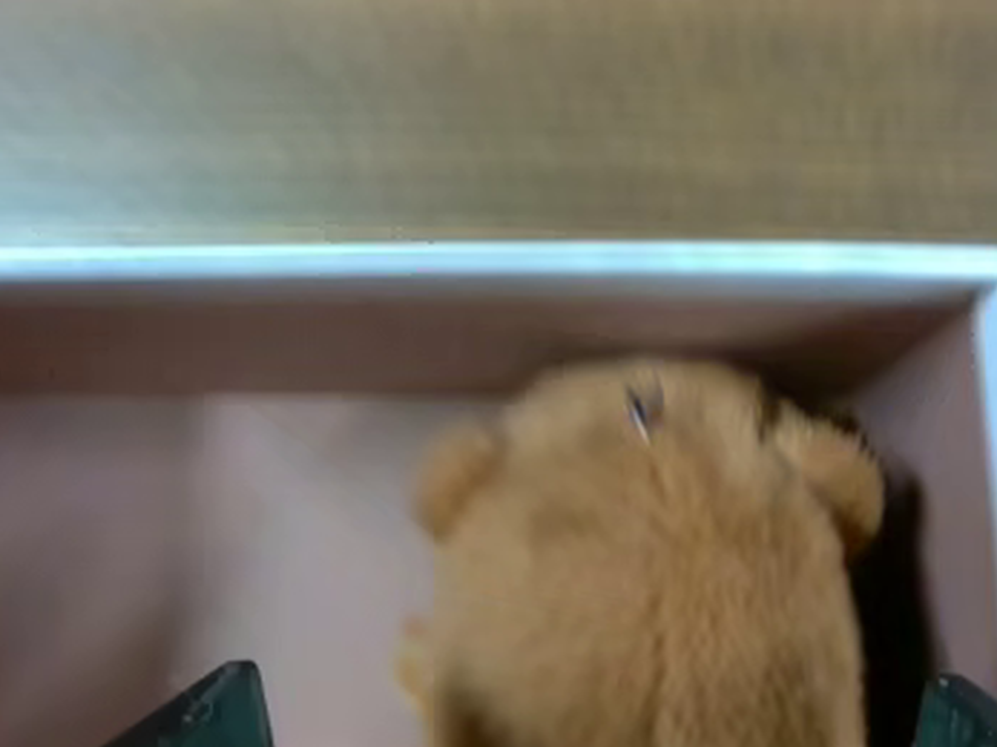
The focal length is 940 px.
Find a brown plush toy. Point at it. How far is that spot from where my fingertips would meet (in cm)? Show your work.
Where the fingertips would meet: at (607, 709), depth ≈ 9.5 cm
Brown plush toy: at (633, 659), depth ≈ 11.1 cm
Forward = object depth - fingertip depth = 11.1 - 9.5 = 1.6 cm
Right of the fingertips ≈ 0.3 cm
Down from the fingertips ≈ 0.0 cm
Total distance = √(forward² + right² + down²) = √(1.6² + 0.3² + 0.0²) = 1.6 cm
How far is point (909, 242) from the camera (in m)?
0.208
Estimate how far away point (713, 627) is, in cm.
11.1
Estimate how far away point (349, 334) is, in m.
0.155
